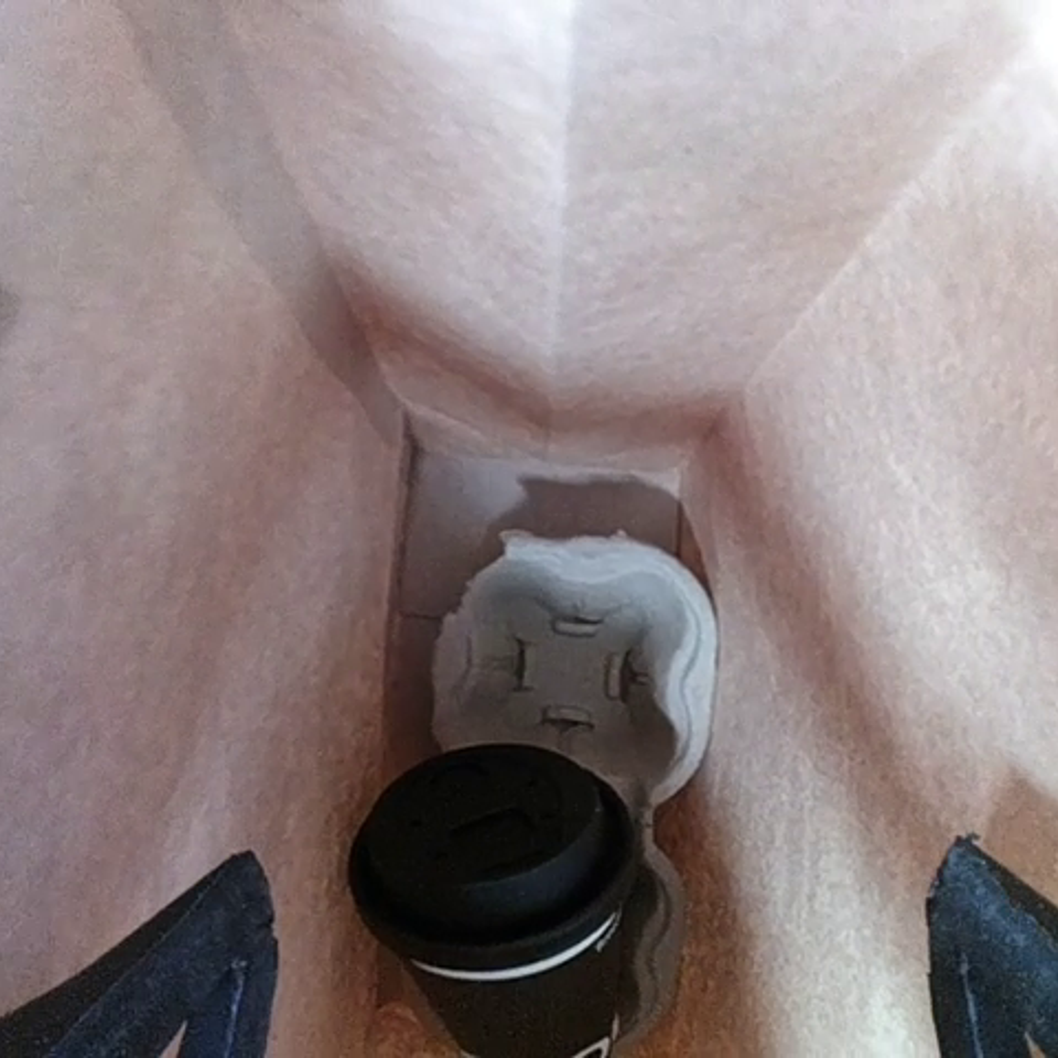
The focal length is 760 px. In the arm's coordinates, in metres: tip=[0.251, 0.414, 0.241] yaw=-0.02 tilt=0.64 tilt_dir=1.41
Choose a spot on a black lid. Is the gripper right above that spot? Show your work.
Black lid: at (497, 854)
Where the gripper would land: (557, 771)
Offset right in the picture: about -0.018 m
Offset up in the picture: about -0.020 m
Picture right, in the arm's axes = (cos(yaw), sin(yaw)) = (cos(-0.02), sin(-0.02)) = (1.000, -0.020)
Picture up, in the arm's axes = (-sin(yaw), cos(yaw)) = (0.020, 1.000)
Move = offset right * picture right + offset up * picture up = -0.018 * (1.000, -0.020) + (-0.020) * (0.020, 1.000) = (-0.018, -0.020) m
Target = tip + move = (0.251, 0.414) + (-0.018, -0.020) = (0.233, 0.394) m
Length of the move = sqrt((-0.018)^2 + (-0.020)^2) = 0.027 m
Lined up (within 0.02 m)? 0.027 >= 0.02, so no
